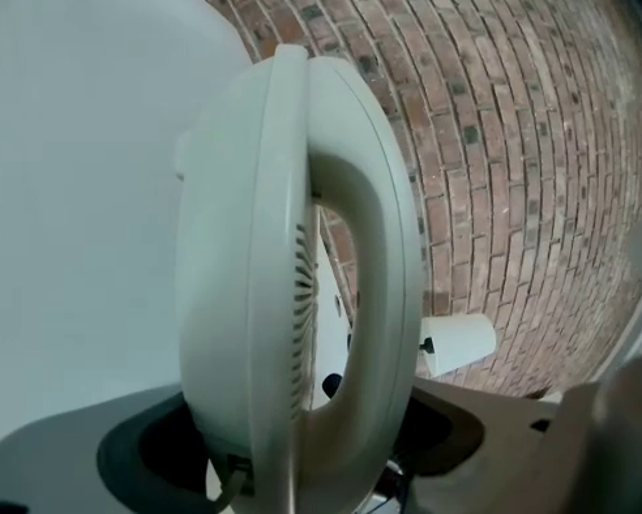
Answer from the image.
Let me know the depth of the spot at pixel (458, 163). 0.390 m
Let me know the depth of the spot at pixel (454, 285). 0.509 m
Let me know the depth of the spot at pixel (427, 167). 0.404 m
Let me know the depth of the spot at pixel (453, 249). 0.471 m
Let me know the depth of the spot at pixel (453, 172). 0.399 m
Let me know the depth of the spot at pixel (336, 286). 0.519 m
Estimate how far the spot at pixel (336, 286) lies from the spot at pixel (454, 285) in the physical scene. 0.339 m
